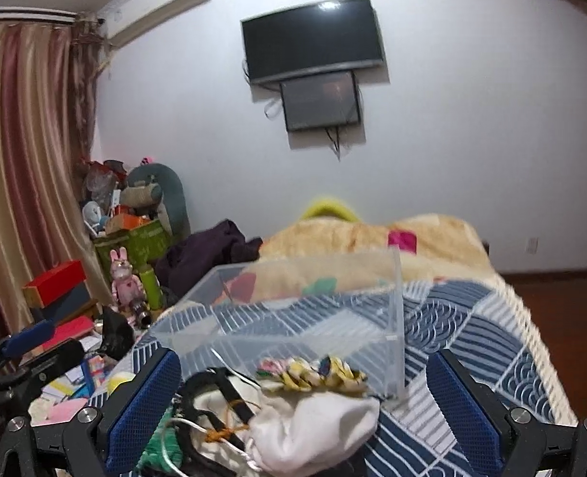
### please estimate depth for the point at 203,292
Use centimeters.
38 cm.

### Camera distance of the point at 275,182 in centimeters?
171 cm.

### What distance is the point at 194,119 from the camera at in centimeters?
170 cm.

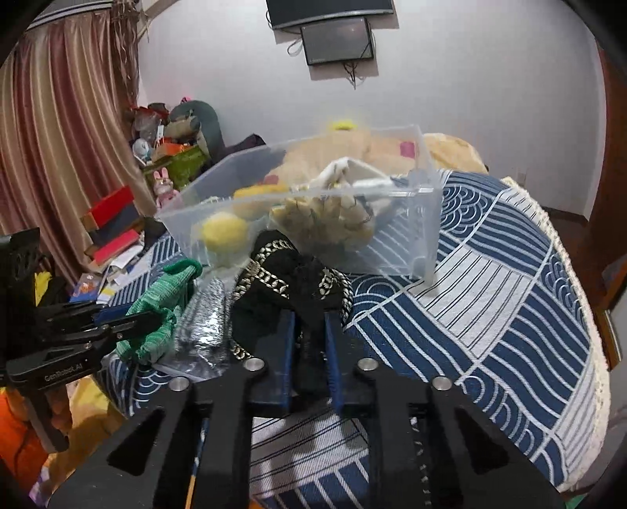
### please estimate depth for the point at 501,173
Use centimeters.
118 cm.

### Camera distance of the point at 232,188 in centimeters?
33 cm.

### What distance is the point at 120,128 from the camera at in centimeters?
124 cm.

